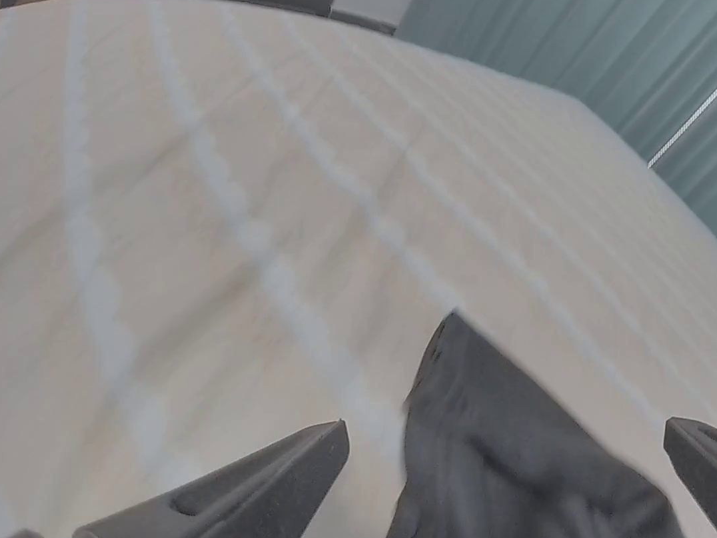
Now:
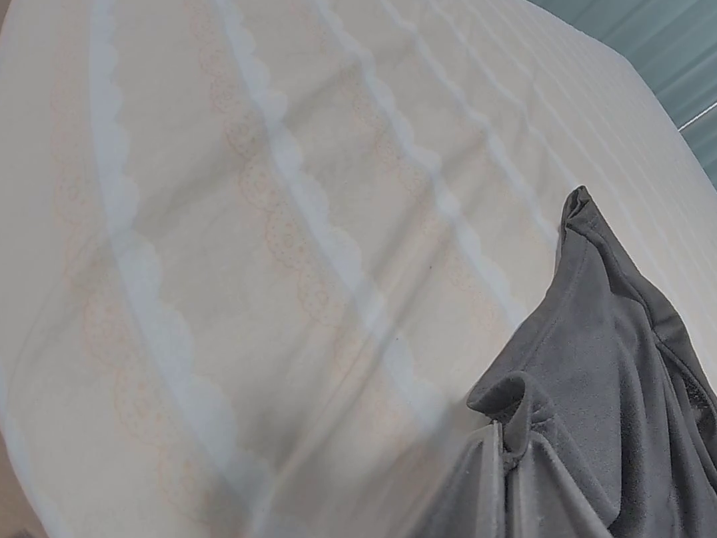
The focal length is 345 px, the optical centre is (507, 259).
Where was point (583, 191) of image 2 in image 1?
[453, 320]
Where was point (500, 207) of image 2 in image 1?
[260, 403]
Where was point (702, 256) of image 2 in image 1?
[694, 323]
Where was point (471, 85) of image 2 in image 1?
[271, 181]
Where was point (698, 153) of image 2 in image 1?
[675, 184]
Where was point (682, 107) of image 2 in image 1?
[650, 137]
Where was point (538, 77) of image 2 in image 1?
[420, 140]
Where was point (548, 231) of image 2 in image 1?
[378, 419]
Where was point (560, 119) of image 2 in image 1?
[448, 193]
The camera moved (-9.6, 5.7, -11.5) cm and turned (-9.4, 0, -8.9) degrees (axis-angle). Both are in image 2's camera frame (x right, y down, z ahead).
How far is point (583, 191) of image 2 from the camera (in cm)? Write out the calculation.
In image 1: (453, 320)
Lens distortion: small
With the camera's turn undone = (453, 320) rotated by (9.4, 0, 8.9) degrees = (449, 254)
Disparity in x = 449 - 583 = -134 px
Pixels from centre = 449 - 507 = -58 px
Depth = (focal length * move right - pixels from centre * move ahead) / disparity = (345 * (-9.6) - (-58) * (-11.5)) / (-134) = (-3312 - 667) / (-134) = -3979 / (-134) = 29.7 cm
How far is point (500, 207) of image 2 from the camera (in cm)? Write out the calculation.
In image 1: (260, 403)
Lens distortion: too large to triangulate
Depth by eye ~ 23.0 cm
